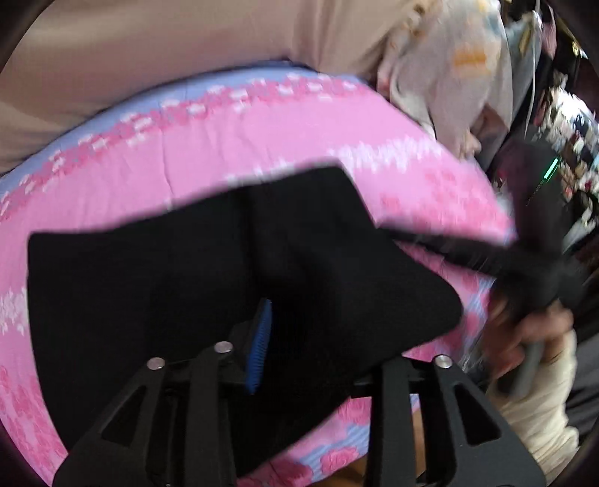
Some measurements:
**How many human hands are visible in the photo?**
One hand

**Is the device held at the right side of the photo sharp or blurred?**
It is blurred

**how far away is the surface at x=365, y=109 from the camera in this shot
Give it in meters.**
0.435 m

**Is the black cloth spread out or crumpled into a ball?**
Mostly spread out

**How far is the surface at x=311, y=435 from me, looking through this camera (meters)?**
0.128 m

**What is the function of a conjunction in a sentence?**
A conjunction joins words, phrases or clauses together.

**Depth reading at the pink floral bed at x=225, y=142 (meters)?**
0.290 m

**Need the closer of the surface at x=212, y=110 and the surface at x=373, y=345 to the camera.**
the surface at x=373, y=345

